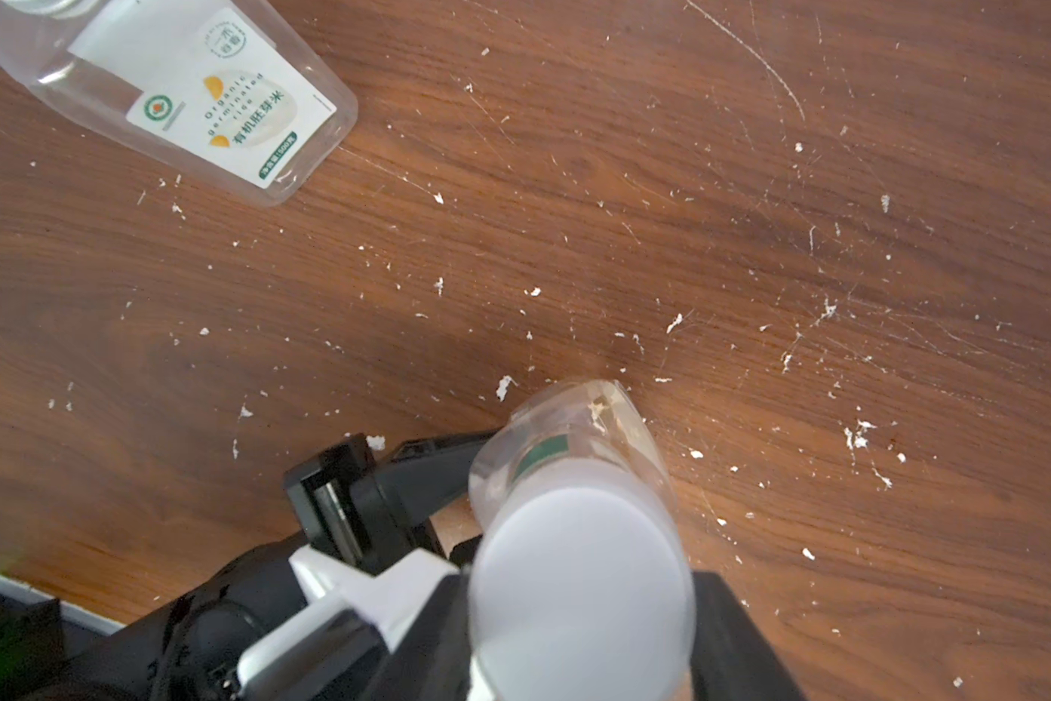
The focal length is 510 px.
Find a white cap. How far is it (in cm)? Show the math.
Position in the image: (581, 587)
Opposite edges: (469, 601), (693, 601)
Apparent span = 693 - 469 = 224 px
Physical span ≈ 3.7 cm
Distance = focal length · physical span / apparent span = 510 · 3.7 / 224 = 8.4 cm
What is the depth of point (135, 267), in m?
0.308
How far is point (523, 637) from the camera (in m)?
0.085
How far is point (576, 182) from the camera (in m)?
0.300
